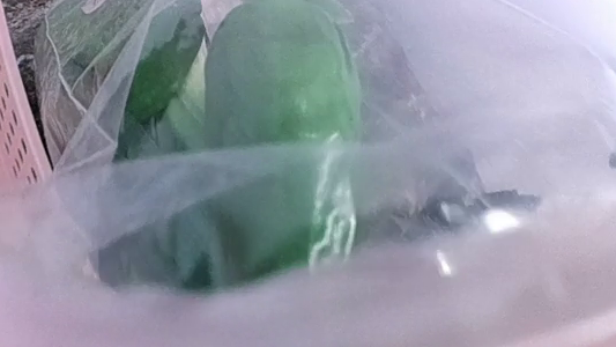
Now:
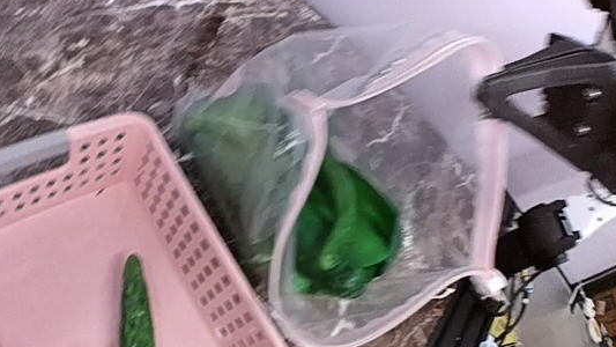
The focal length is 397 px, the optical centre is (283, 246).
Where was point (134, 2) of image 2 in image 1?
out of view
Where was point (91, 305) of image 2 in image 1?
out of view
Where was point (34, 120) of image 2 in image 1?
out of view
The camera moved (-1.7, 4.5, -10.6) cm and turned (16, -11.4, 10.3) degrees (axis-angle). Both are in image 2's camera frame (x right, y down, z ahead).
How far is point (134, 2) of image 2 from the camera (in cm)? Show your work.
Match in image 1: out of view, so can't triangulate
Depth by eye ≈ 44.7 cm
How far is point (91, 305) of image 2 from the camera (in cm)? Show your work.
Match in image 1: out of view, so can't triangulate
Depth by eye ≈ 28.7 cm
